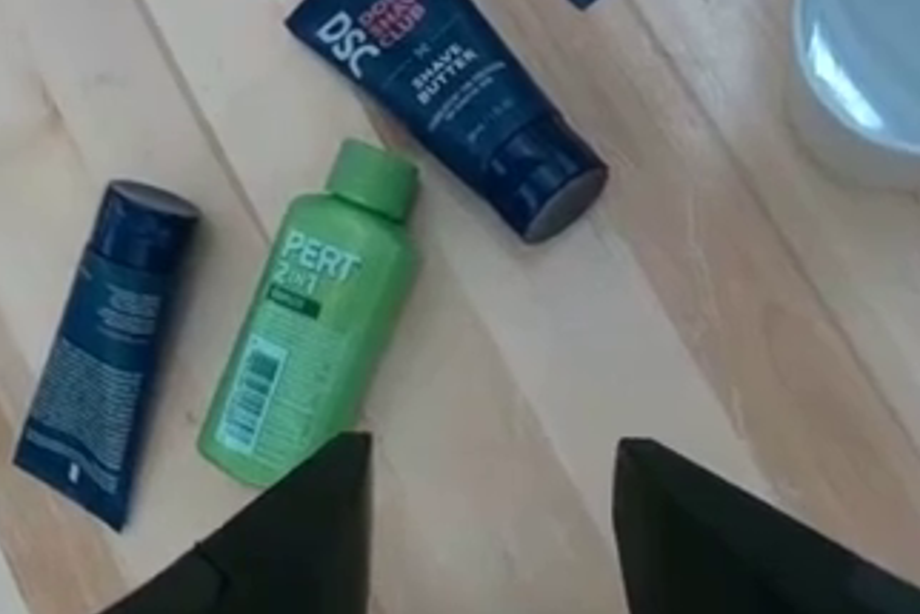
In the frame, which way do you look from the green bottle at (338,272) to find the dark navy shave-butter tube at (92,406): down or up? down
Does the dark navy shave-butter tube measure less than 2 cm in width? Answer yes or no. no
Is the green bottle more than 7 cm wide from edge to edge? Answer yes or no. no
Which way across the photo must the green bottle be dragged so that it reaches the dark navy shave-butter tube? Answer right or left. left
